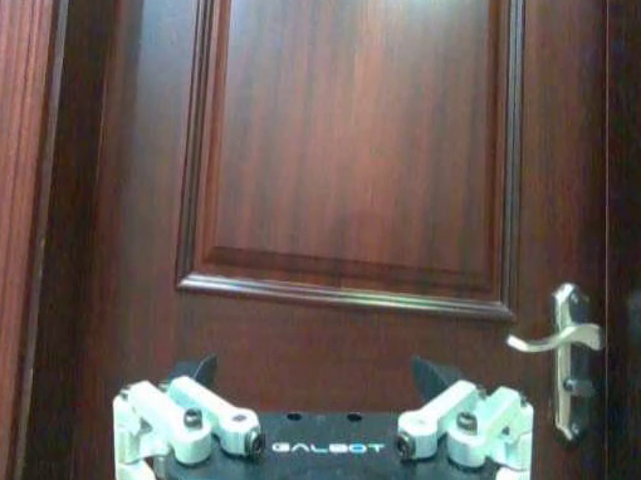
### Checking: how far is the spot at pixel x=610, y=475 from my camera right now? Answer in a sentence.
Measured from the camera, the spot at pixel x=610, y=475 is 21.1 in away.

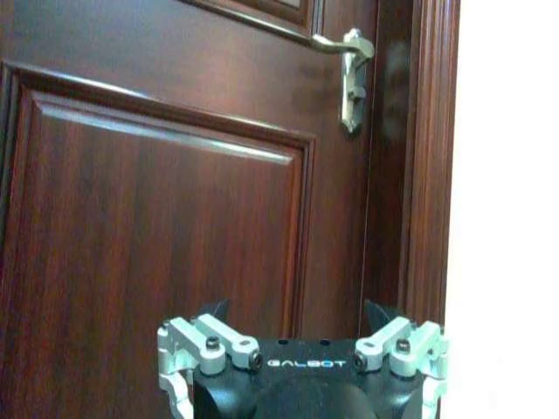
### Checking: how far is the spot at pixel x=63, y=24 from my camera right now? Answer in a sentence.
Measured from the camera, the spot at pixel x=63, y=24 is 15.7 in away.

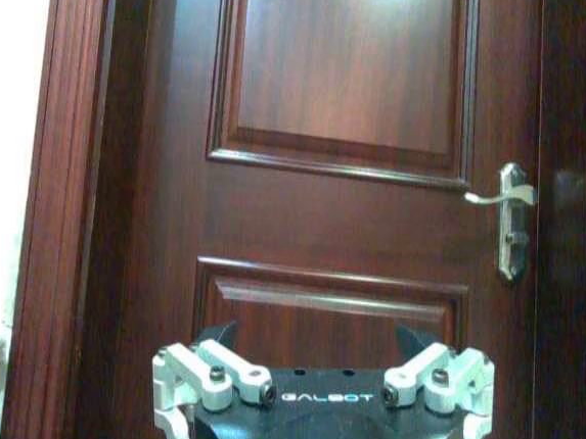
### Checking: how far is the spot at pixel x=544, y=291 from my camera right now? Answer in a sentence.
Measured from the camera, the spot at pixel x=544, y=291 is 20.8 in away.

